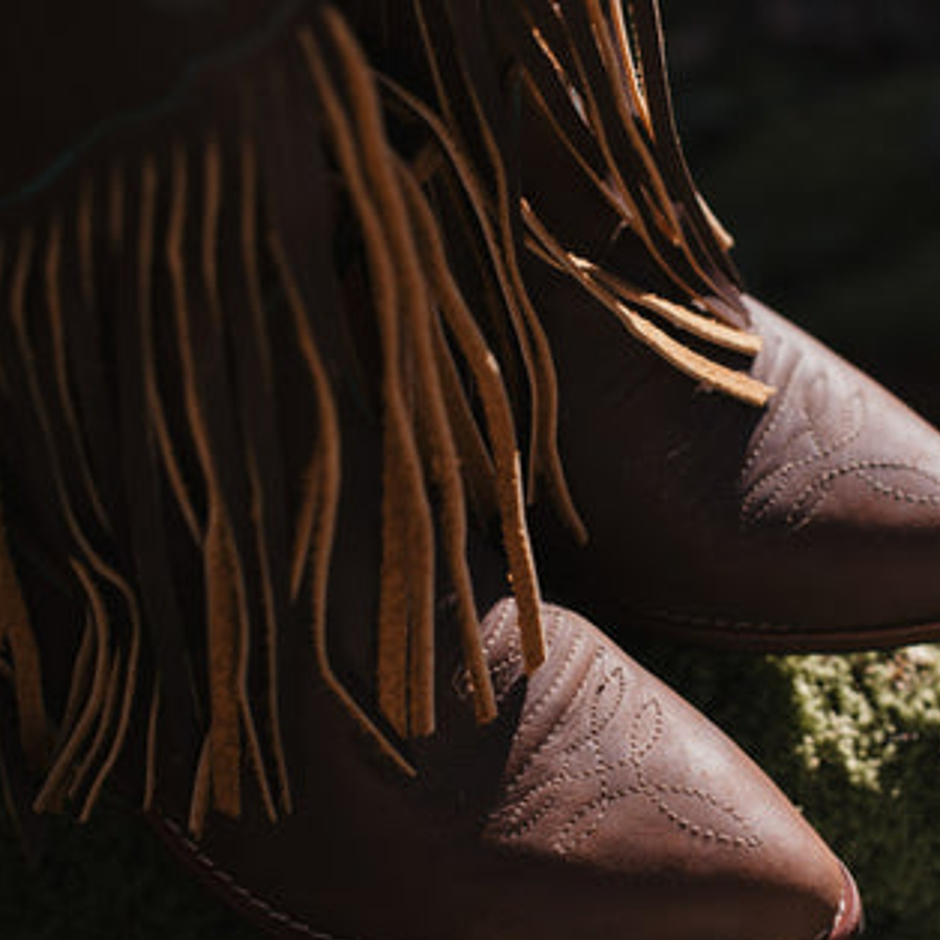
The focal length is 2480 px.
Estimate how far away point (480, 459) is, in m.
0.609
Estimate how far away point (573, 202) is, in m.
0.643
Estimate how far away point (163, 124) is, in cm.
51.5
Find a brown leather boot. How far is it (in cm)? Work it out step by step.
Pixel: (534, 842)
Opposite edges: (157, 824), (845, 872)
Size in pixels = sqrt((845 - 157)^2 + (872 - 824)^2) = 690 px
True size: about 17.0 cm
Distance = focal length * true size / size in pixels = 2480 * 17.0 / 690 = 61.1 cm
